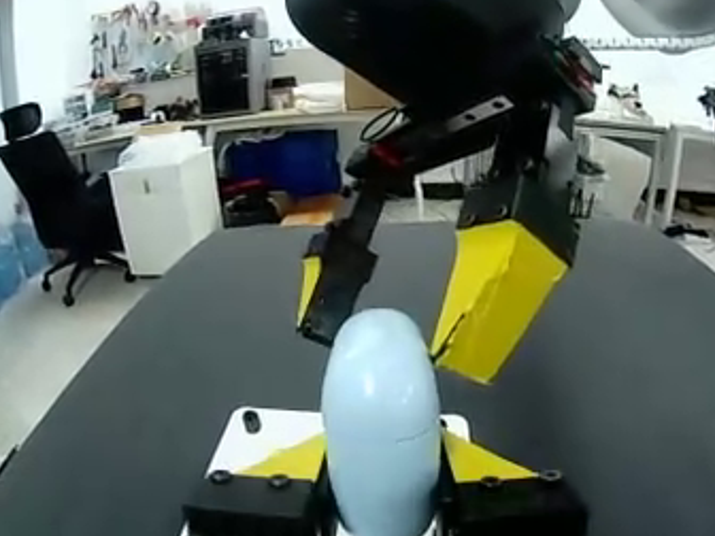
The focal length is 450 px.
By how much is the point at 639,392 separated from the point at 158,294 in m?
0.491

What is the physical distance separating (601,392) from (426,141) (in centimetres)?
23.7

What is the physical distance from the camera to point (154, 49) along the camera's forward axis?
2792 mm

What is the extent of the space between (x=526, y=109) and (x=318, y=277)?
11.1cm

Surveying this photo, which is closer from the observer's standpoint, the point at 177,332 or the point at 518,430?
the point at 518,430

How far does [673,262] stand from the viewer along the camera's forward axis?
0.470m

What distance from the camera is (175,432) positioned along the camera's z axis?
0.287m

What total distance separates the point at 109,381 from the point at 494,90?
36.4cm

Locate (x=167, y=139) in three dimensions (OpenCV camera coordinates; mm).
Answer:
(-942, -624, 2004)

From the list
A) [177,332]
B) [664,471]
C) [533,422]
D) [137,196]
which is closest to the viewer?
[664,471]

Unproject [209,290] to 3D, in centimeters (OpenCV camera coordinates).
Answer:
(-16.6, 2.5, 48.5)

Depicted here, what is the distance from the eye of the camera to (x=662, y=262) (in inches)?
18.59

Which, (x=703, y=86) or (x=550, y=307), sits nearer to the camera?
(x=550, y=307)

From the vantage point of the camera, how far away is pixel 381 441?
0.249 ft

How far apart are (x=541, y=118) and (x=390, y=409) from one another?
0.092 meters

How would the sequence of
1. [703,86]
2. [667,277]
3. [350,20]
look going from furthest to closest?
1. [703,86]
2. [667,277]
3. [350,20]

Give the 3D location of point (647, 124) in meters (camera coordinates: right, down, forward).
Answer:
(1.498, -0.755, 1.898)

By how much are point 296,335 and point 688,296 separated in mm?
417

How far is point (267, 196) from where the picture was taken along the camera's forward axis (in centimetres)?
270.7

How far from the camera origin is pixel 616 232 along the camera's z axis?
0.564m

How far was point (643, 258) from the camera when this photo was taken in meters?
0.489

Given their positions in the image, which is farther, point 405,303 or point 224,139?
point 224,139

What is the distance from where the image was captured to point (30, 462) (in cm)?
24.7
